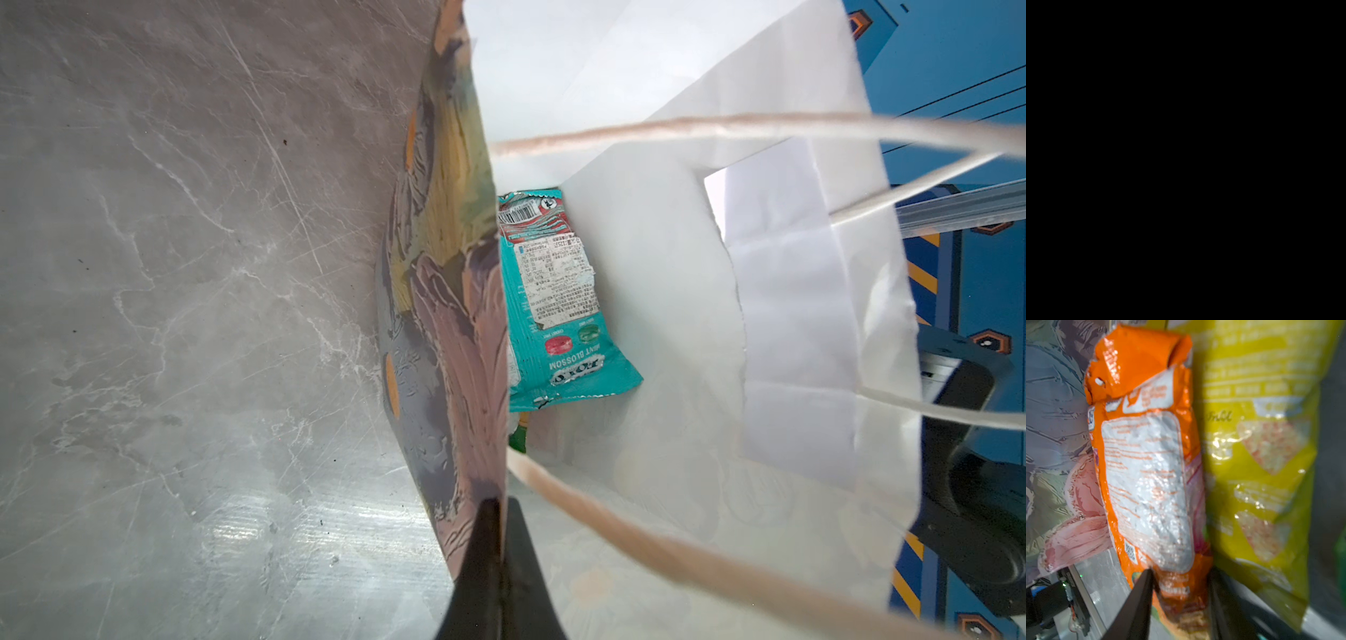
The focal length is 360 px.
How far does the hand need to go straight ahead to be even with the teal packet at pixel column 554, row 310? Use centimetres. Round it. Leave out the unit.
17
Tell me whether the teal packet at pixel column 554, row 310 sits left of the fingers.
No.
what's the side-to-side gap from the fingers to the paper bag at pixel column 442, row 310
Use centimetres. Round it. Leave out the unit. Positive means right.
-2
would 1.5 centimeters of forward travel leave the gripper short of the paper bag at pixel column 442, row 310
Yes.
